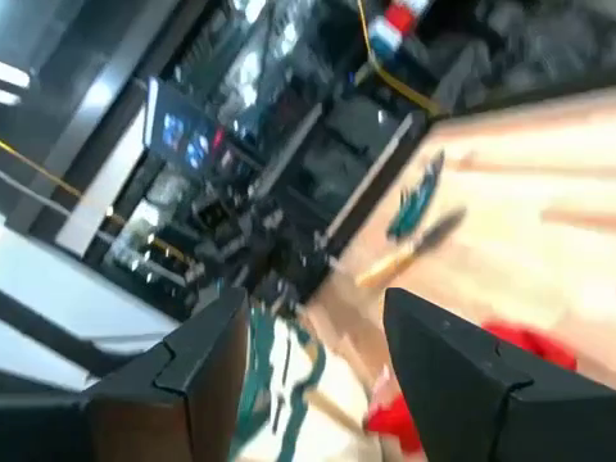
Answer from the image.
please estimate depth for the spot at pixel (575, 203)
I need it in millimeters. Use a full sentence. The camera's distance to the spot at pixel (575, 203) comes out to 355 millimeters.
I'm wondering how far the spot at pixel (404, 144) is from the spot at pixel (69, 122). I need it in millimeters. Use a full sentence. The vector from the spot at pixel (69, 122) to the spot at pixel (404, 144) has a length of 3461 millimeters.
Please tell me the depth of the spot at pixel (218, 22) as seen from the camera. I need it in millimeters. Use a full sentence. In this image, the depth of the spot at pixel (218, 22) is roughly 3408 millimeters.
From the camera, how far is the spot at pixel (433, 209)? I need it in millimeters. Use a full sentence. The spot at pixel (433, 209) lies at roughly 574 millimeters from the camera.
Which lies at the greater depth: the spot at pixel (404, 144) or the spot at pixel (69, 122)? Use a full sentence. Of the spot at pixel (404, 144) and the spot at pixel (69, 122), the one with the larger depth is the spot at pixel (69, 122).
